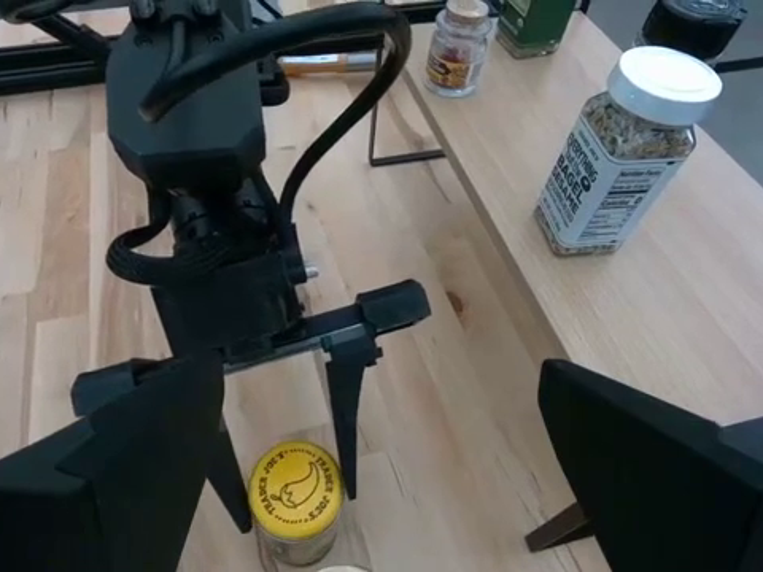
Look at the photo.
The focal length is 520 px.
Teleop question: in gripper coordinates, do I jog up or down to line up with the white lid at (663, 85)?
Up.
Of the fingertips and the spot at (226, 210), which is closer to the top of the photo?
The spot at (226, 210).
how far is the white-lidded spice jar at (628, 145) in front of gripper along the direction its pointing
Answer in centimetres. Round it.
15 cm.
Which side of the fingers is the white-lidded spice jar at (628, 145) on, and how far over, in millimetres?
127 mm right.
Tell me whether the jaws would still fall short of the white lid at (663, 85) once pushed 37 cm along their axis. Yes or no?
No.
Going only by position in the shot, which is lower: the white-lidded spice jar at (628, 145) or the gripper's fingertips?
The gripper's fingertips.
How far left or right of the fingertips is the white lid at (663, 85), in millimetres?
133 mm right.
